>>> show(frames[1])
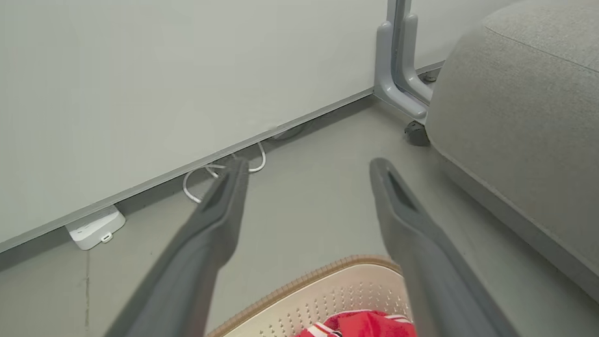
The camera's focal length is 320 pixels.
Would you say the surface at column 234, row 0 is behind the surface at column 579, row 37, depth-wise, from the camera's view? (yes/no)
Yes.
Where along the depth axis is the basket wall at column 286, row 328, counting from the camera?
The basket wall at column 286, row 328 sits about 42.6 cm away.
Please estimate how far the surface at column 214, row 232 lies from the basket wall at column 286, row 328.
Around 39.5 cm.
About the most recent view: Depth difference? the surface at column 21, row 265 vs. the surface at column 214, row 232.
It's 56.0 cm deeper.
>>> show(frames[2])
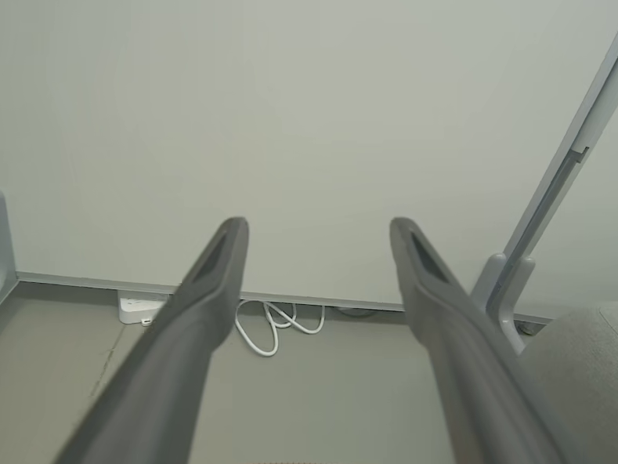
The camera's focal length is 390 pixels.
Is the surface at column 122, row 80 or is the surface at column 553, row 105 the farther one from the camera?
That's the surface at column 553, row 105.
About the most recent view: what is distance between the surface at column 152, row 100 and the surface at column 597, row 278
I get 105.0 cm.
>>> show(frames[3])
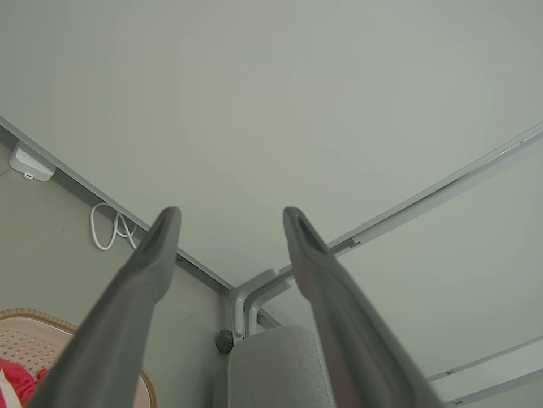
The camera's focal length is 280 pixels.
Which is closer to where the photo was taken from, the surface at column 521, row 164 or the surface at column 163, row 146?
The surface at column 163, row 146 sits closer.
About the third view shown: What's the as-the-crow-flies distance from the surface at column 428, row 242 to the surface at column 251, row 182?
They're about 61.0 cm apart.
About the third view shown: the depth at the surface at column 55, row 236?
58.6 cm or so.
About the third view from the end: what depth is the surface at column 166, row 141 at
About 61.7 cm from the camera.
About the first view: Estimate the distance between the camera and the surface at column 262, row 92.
Looks like 65.1 cm.
